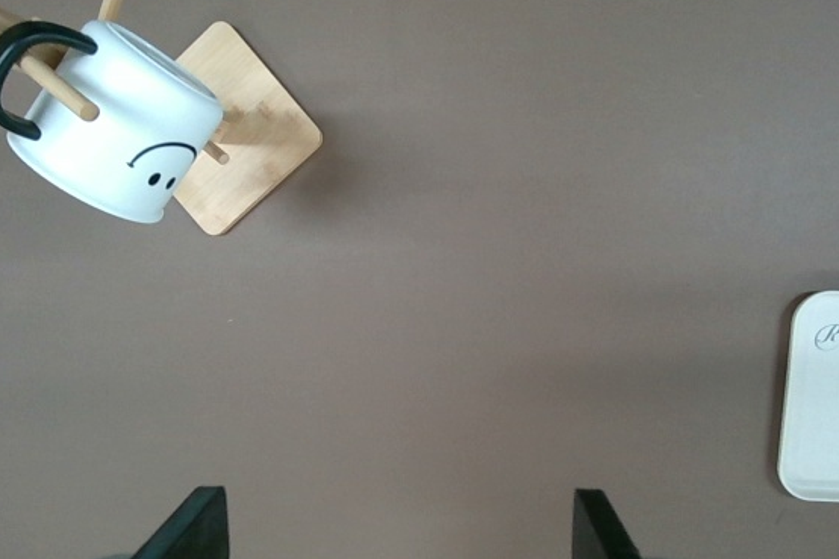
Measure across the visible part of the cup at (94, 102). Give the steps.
Real span ≈ 9.6 cm
Endpoints: (46, 179), (136, 35)
Apparent span = √((136 − 46)² + (179 − 35)²) = 170 px
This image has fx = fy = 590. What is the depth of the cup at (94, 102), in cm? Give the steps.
Distance from the camera = focal length × real span / apparent span = 590 × 9.6 / 170 = 33.3 cm
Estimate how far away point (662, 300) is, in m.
0.605
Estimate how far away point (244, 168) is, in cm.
60.2
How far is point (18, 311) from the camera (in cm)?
64.2
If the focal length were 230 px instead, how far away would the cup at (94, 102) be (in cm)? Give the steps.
Distance from the camera = focal length × real span / apparent span = 230 × 9.6 / 170 = 13.0 cm
